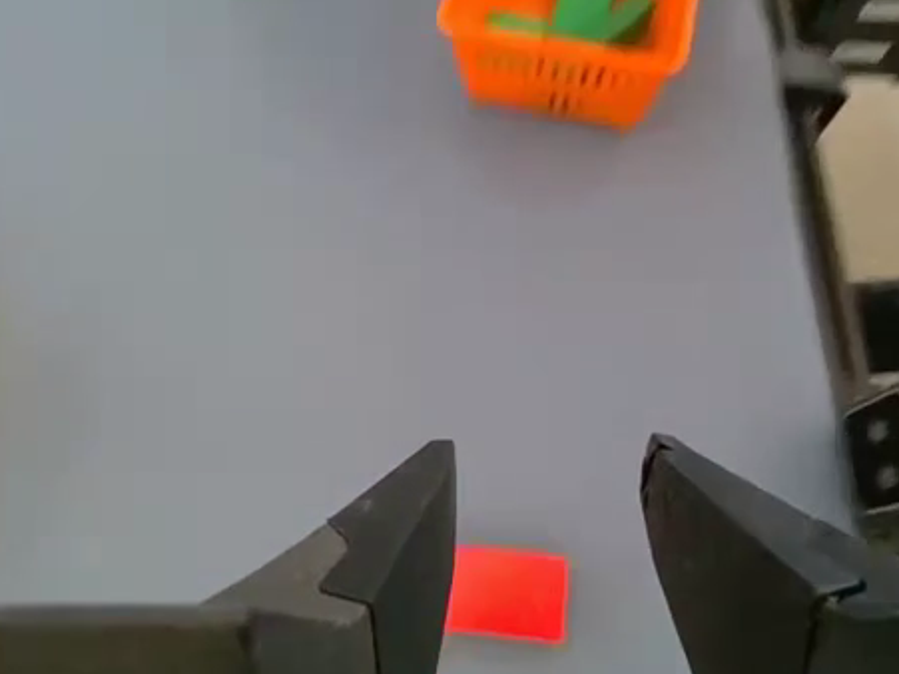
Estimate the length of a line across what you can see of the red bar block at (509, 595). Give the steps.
Real size ≈ 3.3 cm
Endpoints: (505, 638), (514, 549)
Size in the image = √((514 - 505)² + (638 - 549)²) = 89 px
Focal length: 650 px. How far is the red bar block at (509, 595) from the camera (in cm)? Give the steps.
Distance from the camera = focal length · real size / size in the image = 650 · 3.3 / 89 = 24.1 cm
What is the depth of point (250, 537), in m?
0.273
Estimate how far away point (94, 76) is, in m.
0.365
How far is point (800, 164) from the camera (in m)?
0.346
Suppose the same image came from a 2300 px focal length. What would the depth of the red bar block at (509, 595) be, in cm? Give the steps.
Distance from the camera = focal length · real size / size in the image = 2300 · 3.3 / 89 = 85.3 cm
